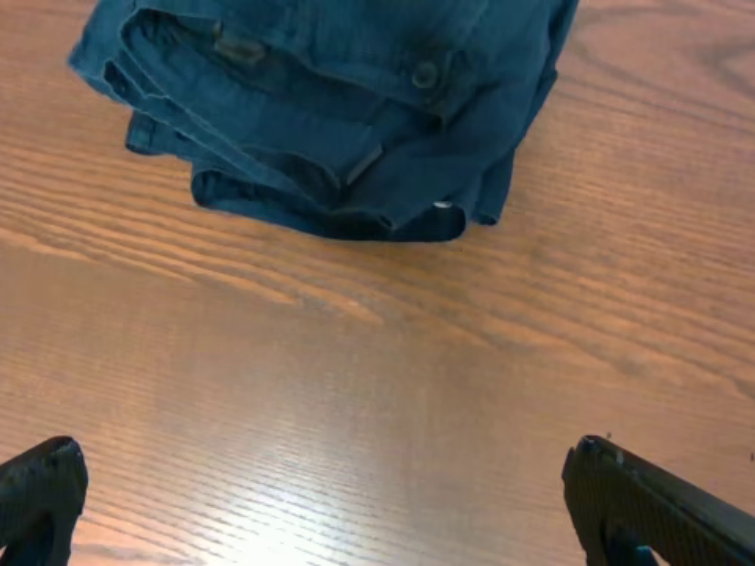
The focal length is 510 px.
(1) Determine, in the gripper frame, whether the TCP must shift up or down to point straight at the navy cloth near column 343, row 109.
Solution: Up
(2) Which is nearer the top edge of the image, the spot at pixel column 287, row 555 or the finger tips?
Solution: The finger tips
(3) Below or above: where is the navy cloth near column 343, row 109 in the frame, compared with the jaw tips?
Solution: Above
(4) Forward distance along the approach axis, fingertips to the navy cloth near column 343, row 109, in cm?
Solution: Around 26.3 centimeters
